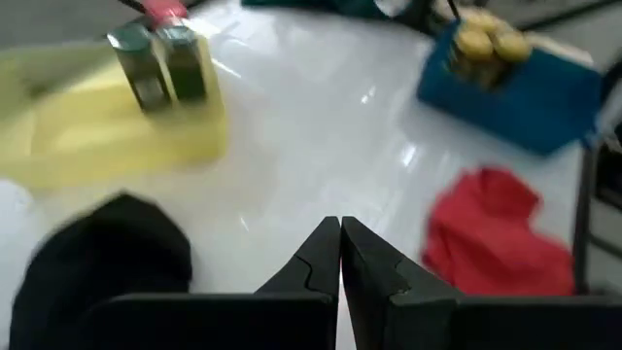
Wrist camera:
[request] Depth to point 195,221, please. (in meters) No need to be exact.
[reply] 0.38
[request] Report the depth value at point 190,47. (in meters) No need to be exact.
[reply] 0.39
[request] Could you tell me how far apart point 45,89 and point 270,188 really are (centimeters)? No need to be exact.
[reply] 35
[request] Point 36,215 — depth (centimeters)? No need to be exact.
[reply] 36
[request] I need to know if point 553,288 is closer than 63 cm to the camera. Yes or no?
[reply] yes
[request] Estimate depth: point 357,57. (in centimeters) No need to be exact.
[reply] 59
